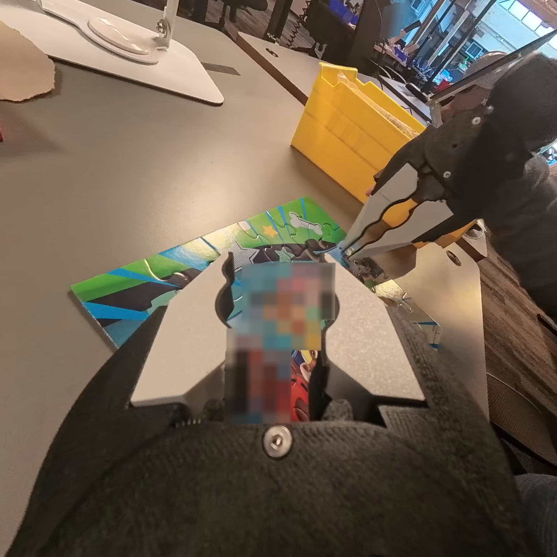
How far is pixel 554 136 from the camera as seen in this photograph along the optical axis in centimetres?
12.7

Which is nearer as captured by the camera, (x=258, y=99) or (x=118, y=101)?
(x=118, y=101)

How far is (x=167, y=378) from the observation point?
0.07 metres

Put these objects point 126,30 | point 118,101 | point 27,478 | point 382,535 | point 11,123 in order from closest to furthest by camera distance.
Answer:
point 382,535, point 27,478, point 11,123, point 118,101, point 126,30

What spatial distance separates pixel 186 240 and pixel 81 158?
0.10 m

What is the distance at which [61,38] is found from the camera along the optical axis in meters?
0.25

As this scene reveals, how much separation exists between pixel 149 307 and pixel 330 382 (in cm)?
12.1

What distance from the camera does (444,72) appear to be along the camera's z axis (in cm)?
381.6

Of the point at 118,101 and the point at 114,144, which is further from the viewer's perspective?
the point at 118,101

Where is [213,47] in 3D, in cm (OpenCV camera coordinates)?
(-12.2, -43.7, 45.6)

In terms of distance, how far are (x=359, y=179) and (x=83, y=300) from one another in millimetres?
358

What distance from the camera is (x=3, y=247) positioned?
0.13 meters

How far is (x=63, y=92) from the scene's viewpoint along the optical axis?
213 millimetres

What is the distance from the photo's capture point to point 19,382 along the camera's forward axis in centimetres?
10.5

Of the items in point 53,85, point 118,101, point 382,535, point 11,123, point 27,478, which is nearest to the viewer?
point 382,535

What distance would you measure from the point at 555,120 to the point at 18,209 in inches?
11.91

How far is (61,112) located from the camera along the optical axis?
199 mm

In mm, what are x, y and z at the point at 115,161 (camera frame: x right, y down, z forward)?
(-133, -95, 197)

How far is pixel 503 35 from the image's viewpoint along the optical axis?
3946mm

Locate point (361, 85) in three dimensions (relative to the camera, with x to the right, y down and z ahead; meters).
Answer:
(0.155, -0.356, 0.441)

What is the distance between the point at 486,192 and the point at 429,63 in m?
6.13

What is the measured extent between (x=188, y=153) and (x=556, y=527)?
1.596 ft

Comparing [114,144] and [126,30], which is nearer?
[114,144]
